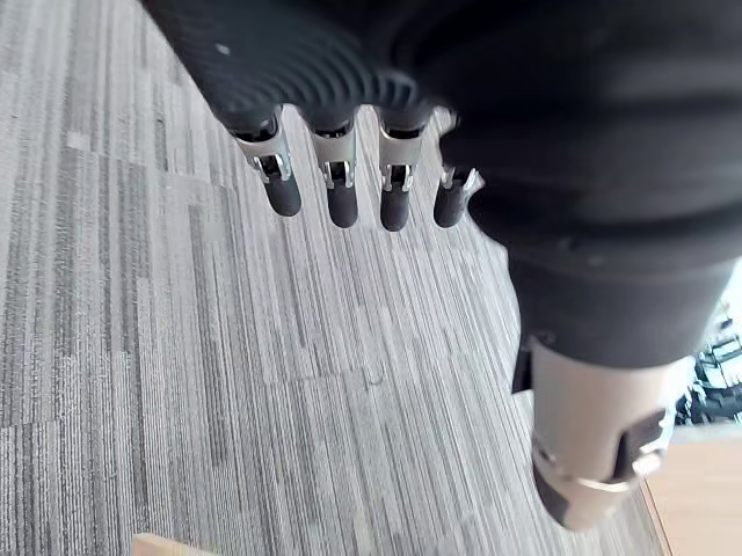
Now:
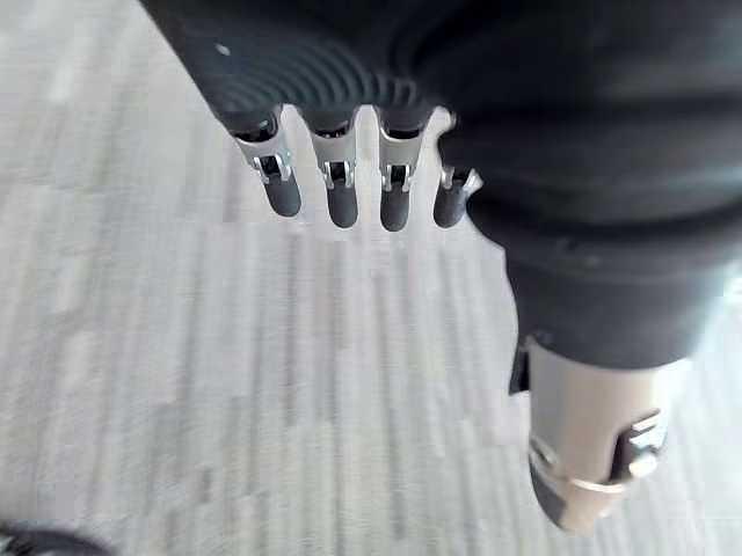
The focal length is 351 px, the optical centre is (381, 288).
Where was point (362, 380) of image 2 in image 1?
[129, 315]
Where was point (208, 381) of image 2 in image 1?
out of view
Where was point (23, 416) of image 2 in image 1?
out of view
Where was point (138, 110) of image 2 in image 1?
out of view
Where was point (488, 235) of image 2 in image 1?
on the gripper
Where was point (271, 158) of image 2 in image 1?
on the gripper
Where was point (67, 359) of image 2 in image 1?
out of view
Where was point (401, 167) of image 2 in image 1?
on the gripper
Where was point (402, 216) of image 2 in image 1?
on the gripper
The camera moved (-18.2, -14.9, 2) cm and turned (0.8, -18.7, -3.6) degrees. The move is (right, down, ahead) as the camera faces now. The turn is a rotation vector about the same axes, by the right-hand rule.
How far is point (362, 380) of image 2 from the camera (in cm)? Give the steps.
Match in image 1: (129, 315)
Lens distortion: small
Without the rotation = (129, 315) rotated by (-0.8, 18.7, 3.6) degrees = (273, 305)
Parallax in x = 273 − 362 = -89 px
Pixels from centre = 273 − 381 = -108 px
Depth = (focal length × move right − pixels from centre × move ahead) / parallax = (351 × (-18.2) − (-108) × 2) / (-89) = (-6388.2 − (-216)) / (-89) = -6172.2 / (-89) = 69.4 cm
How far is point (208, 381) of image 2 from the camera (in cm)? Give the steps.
Match in image 1: out of view, so can't triangulate
Depth ≈ 55.2 cm
